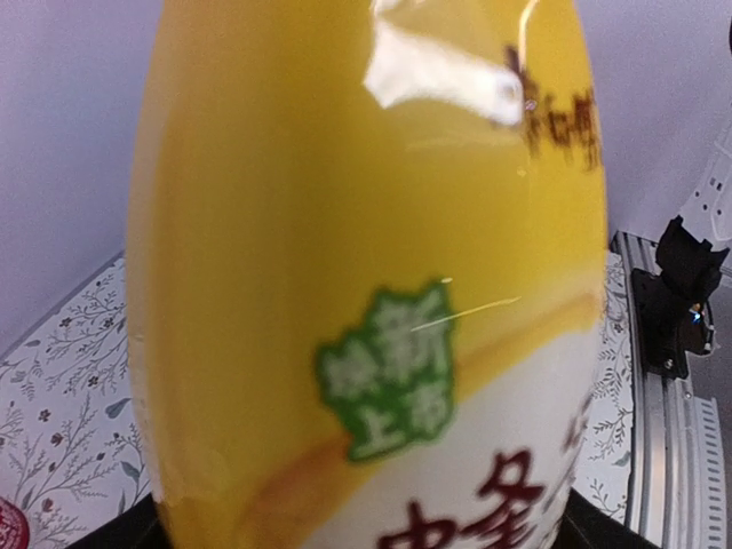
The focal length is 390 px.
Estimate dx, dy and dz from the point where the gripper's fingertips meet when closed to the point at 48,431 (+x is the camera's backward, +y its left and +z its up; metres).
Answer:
(-0.202, 0.333, -0.120)

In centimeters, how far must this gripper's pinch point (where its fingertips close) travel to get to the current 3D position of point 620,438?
35.5

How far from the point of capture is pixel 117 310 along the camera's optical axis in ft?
1.43

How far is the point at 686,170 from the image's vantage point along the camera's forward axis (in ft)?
1.61

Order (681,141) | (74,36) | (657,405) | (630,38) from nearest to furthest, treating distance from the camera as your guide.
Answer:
(657,405) → (74,36) → (630,38) → (681,141)

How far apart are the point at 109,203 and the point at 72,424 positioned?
343 millimetres

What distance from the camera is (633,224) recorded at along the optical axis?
580 millimetres

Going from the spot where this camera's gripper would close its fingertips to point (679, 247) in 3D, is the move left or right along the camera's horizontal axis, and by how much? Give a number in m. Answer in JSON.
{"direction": "right", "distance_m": 0.359}

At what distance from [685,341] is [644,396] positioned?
133 millimetres

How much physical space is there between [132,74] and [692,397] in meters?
0.87

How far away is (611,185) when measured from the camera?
55.5 centimetres

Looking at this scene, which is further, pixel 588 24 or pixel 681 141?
pixel 681 141

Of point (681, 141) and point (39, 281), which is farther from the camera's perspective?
point (681, 141)

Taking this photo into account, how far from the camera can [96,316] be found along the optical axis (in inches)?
16.80

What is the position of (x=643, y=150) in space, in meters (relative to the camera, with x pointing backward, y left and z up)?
(-0.501, -0.457, 0.194)

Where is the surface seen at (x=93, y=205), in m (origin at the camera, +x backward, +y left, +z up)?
(-0.481, 0.400, 0.096)

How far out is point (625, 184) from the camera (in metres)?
0.55

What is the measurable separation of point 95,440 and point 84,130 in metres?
0.41

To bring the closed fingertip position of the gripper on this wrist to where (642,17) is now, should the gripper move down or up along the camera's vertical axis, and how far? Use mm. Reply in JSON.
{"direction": "up", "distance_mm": 417}

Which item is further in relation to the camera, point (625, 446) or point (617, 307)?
point (617, 307)

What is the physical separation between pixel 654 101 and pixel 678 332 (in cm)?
35.0

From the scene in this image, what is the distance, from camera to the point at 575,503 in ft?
0.20

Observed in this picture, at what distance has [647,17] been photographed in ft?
1.24

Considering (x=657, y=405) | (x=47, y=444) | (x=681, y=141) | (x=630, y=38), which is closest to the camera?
(x=47, y=444)

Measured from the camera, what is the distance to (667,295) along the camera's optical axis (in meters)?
0.39

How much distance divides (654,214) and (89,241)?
0.94 metres

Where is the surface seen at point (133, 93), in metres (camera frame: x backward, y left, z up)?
(-0.483, 0.349, 0.269)
